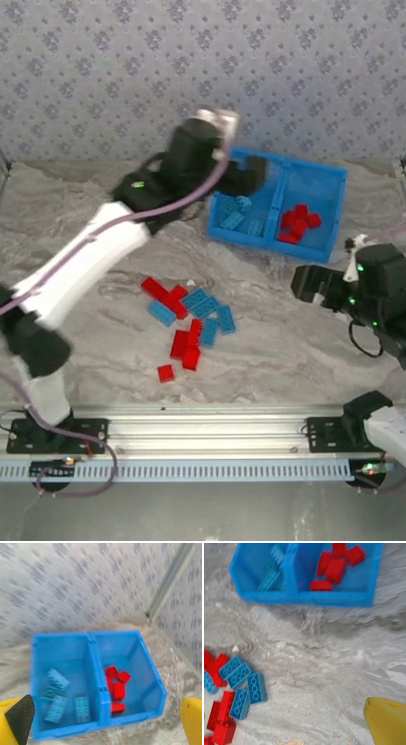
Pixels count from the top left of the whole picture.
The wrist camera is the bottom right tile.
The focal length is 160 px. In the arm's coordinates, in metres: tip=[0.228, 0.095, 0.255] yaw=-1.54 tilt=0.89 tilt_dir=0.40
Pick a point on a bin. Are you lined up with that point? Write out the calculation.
Bin: pixel (302, 597)
Spot straight below the gripper: (337, 706)
Gap right in the image ≈ -0.036 m
Gap up in the image ≈ 0.209 m
Image right, in the arm's axes = (cos(yaw), sin(yaw)) = (cos(-1.54), sin(-1.54)) = (0.031, -1.000)
Image up, in the arm's axes = (-sin(yaw), cos(yaw)) = (1.000, 0.031)
Move = gap right * image right + gap up * image up = -0.036 * (0.031, -1.000) + 0.209 * (1.000, 0.031) = (0.208, 0.042) m
Goal = tip + move = (0.228, 0.095) + (0.208, 0.042) = (0.436, 0.137) m
Length of the move = sqrt(0.208^2 + 0.042^2) = 0.212 m
Lined up (within 0.02 m)? 0.212 >= 0.02, so no
